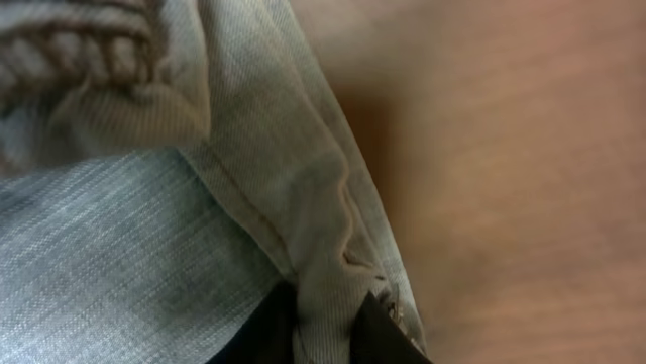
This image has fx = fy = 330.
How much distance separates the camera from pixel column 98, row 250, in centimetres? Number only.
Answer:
10.1
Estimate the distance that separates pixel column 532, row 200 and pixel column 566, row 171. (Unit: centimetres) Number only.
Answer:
1.3
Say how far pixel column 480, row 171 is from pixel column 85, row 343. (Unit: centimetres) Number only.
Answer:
13.8
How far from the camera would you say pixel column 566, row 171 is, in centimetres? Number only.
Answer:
9.8
